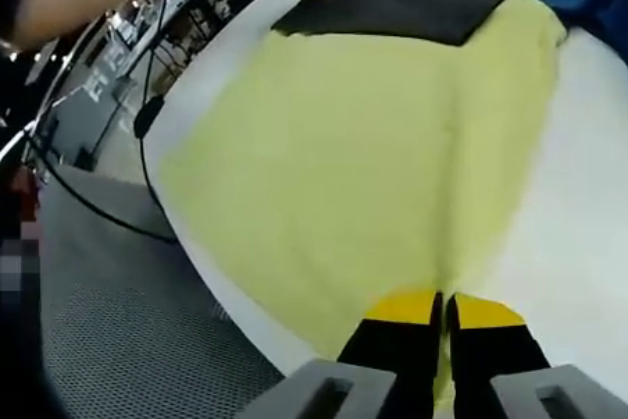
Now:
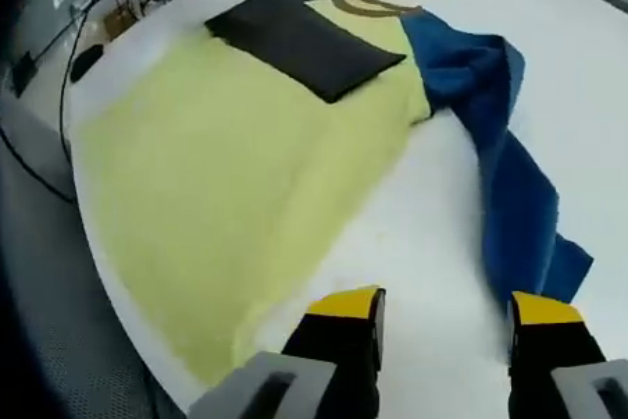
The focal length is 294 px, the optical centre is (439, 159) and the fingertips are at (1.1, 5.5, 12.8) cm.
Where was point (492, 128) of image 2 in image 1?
out of view
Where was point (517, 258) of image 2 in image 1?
out of view
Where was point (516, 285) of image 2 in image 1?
out of view
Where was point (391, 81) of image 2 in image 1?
[511, 12]
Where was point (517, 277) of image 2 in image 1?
out of view
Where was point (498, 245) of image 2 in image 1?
out of view
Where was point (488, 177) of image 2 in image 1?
out of view
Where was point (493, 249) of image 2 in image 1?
out of view
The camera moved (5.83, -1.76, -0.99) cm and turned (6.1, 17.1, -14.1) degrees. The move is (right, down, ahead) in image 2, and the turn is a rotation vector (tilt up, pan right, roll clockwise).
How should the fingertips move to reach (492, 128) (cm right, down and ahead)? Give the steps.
Same point in image 1: out of view, so can't triangulate
Depth ≈ 20.9 cm
Right of the camera = (x − centre x) × depth / focal length = (492 − 439) × 20.9 / 294 = 3.8 cm
Down from the camera = (y − centre y) × depth / focal length = (128 − 159) × 20.9 / 294 = -2.2 cm
Offset = (right, down, depth) − fingertips = (3.8, -2.2, 20.9) − (1.1, 5.5, 12.8) = (2.7, -7.7, 8.1) cm
If I closed now, would that point be between the fingertips? no
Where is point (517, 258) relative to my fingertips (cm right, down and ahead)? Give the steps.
Same point in image 1: out of view, so can't triangulate
Depth ≈ 15.6 cm
Right of the camera ≈ 4.5 cm
Down from the camera ≈ 5.6 cm
Offset = (right, down, depth) − fingertips = (4.5, 5.6, 15.6) − (1.1, 5.5, 12.8) = (3.4, 0.1, 2.8) cm
If I closed now, would that point be between the fingertips? no
